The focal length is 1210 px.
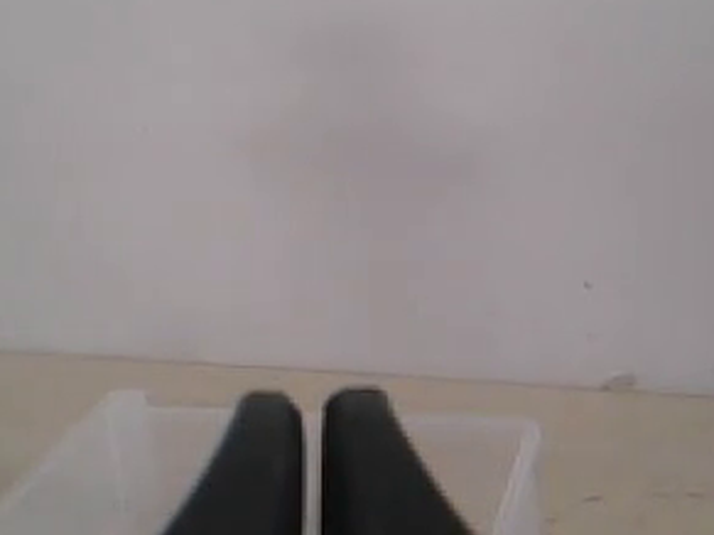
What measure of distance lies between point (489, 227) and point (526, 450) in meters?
0.203

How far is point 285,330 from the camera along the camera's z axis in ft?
2.732

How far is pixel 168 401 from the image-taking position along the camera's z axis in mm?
826

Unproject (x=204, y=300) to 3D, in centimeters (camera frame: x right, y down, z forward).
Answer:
(-10.7, 2.3, 85.2)

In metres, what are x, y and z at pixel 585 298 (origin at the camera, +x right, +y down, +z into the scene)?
(0.136, 0.018, 0.729)

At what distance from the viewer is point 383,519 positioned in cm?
9.2

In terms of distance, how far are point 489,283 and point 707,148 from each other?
16.0 cm

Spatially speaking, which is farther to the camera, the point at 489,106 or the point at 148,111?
the point at 148,111

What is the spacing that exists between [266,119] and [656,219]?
9.87 inches

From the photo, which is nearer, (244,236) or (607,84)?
(607,84)

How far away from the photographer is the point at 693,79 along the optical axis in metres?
0.649

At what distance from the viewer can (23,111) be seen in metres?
0.854

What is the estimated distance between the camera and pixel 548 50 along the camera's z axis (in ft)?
2.214

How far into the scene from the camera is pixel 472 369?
30.81 inches

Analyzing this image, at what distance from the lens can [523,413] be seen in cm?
73.4

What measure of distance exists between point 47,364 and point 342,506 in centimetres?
86.0

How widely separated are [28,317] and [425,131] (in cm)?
38.0

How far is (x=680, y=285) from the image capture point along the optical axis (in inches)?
27.61

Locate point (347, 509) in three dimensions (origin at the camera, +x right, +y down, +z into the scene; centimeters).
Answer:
(-0.1, 1.9, 9.7)

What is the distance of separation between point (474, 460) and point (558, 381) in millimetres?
171

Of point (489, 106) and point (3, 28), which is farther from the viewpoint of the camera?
point (3, 28)
